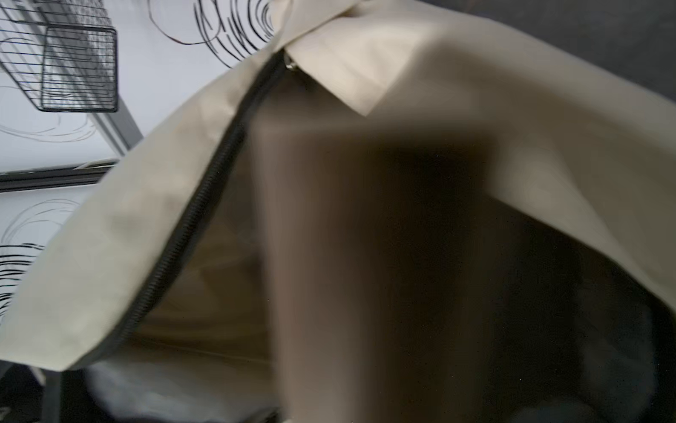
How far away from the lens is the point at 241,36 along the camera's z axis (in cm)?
60.5

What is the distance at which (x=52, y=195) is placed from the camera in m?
0.770

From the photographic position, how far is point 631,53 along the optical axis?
123 mm

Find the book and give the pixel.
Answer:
(371, 279)

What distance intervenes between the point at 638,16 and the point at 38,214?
108.0cm

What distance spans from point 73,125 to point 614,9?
915mm

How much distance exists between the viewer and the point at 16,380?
17.1cm

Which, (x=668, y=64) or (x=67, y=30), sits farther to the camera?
(x=67, y=30)

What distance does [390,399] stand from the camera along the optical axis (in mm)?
68

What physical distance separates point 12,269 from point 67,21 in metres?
0.573

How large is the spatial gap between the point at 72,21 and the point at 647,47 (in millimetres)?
672

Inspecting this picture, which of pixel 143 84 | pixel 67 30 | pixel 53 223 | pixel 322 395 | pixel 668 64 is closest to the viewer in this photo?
pixel 322 395

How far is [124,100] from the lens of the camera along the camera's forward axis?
2.208ft

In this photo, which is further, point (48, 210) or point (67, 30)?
point (48, 210)

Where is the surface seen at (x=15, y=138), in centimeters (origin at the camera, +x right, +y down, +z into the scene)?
(-71.2, -14.8, 67.3)

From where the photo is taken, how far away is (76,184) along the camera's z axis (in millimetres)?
787

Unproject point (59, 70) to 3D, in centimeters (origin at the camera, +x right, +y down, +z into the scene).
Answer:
(-44.8, -21.1, 49.2)

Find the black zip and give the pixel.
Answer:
(198, 218)

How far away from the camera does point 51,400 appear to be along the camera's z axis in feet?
0.514
